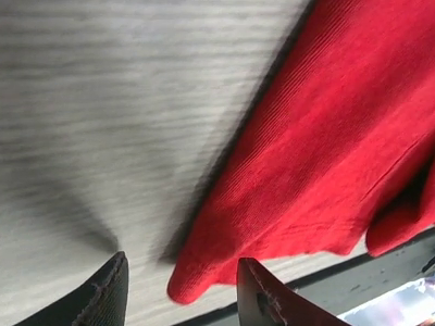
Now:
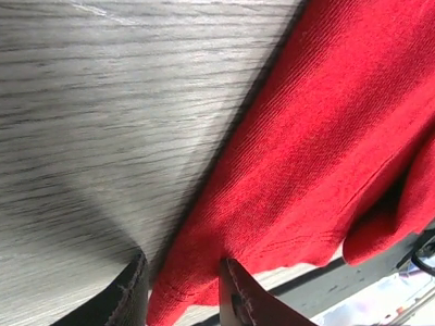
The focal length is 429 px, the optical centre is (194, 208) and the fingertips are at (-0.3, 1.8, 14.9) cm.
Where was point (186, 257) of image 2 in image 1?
[210, 228]
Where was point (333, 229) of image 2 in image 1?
[356, 217]
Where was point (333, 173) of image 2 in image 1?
[356, 153]
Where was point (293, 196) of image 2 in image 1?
[316, 171]
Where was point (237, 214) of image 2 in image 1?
[260, 186]
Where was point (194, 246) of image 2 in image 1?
[217, 216]
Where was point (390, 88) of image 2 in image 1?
[414, 64]
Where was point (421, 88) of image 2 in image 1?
out of view
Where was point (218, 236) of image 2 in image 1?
[241, 207]
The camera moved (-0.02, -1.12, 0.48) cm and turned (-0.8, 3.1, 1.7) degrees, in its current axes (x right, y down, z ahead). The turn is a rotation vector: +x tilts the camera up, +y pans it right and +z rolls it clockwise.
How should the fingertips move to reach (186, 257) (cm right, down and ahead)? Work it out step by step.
Same point in image 1: (210, 228)
Lens distortion: small
Without the rotation = (210, 228) rotated by (0.8, -3.1, -1.7) degrees = (187, 222)
Shift in y = 222 - 257 = -35 px
Pixels from centre = 222 - 208 = 14 px
Depth = (focal length * move down - pixels from centre * move ahead) / shift = (429 * (-1.12) - 14 * 0.48) / (-35) = (-480.48 - 6.72) / (-35) = -487.2 / (-35) = 13.9 cm
Right of the camera = (x - centre x) * depth / focal length = (186 - 194) * 13.9 / 429 = -0.3 cm
Down from the camera = (y - centre y) * depth / focal length = (257 - 208) * 13.9 / 429 = 1.6 cm
From the fingertips = (right, down, depth) - fingertips = (-0.3, 1.6, 13.9) - (-0.3, 1.8, 14.9) = (0.0, -0.2, -1.0) cm
Is that point where the fingertips would close? yes
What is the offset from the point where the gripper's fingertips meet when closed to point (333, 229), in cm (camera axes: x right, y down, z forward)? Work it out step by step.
Same point in image 1: (356, 217)
Lens distortion: small
Without the rotation = (356, 217) rotated by (0.8, -3.1, -1.7) degrees = (330, 207)
Shift in y = 207 - 229 = -22 px
Pixels from centre = 207 - 208 = -1 px
Depth = (focal length * move down - pixels from centre * move ahead) / shift = (429 * (-1.12) - (-1) * 0.48) / (-22) = (-480.48 - (-0.48)) / (-22) = -480 / (-22) = 21.8 cm
Right of the camera = (x - centre x) * depth / focal length = (333 - 194) * 21.8 / 429 = 7.1 cm
Down from the camera = (y - centre y) * depth / focal length = (229 - 208) * 21.8 / 429 = 1.1 cm
From the fingertips = (right, down, depth) - fingertips = (7.1, 1.1, 21.8) - (-0.3, 1.8, 14.9) = (7.4, -0.7, 6.9) cm
Is that point where the fingertips would close? no
